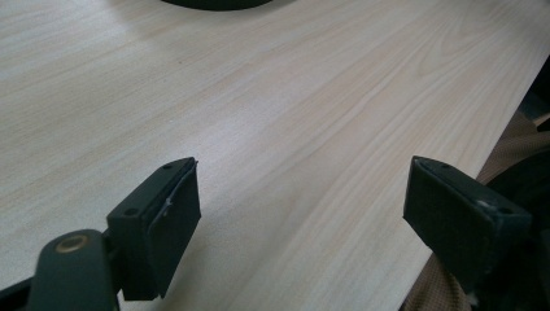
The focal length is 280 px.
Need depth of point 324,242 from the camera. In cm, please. 13.5
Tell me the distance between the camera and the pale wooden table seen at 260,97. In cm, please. 16.0
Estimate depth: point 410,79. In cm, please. 20.1
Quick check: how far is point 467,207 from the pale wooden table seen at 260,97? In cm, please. 11.6
